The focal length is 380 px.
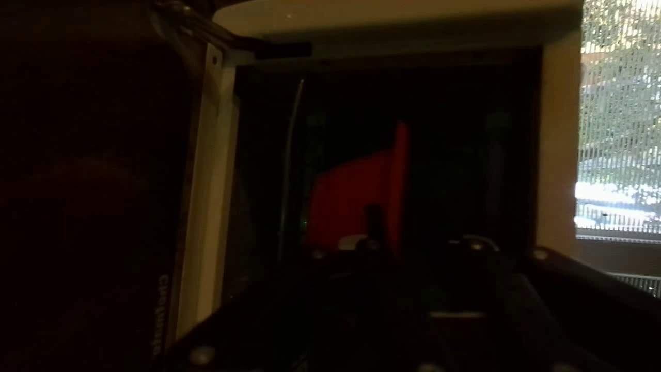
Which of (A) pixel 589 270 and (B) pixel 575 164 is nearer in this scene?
(A) pixel 589 270

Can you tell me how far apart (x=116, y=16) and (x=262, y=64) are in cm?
7.2

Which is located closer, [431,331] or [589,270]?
[431,331]

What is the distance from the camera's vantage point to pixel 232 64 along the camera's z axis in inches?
8.29

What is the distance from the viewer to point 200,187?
0.645ft

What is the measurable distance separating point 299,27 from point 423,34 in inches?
2.49

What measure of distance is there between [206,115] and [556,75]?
165 mm

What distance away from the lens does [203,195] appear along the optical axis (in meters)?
0.199

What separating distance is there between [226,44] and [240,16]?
0.77 inches

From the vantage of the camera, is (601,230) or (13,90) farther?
(601,230)

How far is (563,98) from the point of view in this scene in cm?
15.7

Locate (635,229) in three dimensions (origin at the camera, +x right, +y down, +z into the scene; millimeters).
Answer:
(1542, 217, 1935)

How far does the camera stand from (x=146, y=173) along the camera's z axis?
0.188 metres

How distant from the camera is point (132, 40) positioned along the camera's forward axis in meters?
0.182

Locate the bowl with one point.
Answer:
(346, 201)

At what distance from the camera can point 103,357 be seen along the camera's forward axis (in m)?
0.173

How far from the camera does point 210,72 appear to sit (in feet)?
0.662

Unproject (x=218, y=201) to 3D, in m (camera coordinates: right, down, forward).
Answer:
(-0.062, 0.008, 0.203)
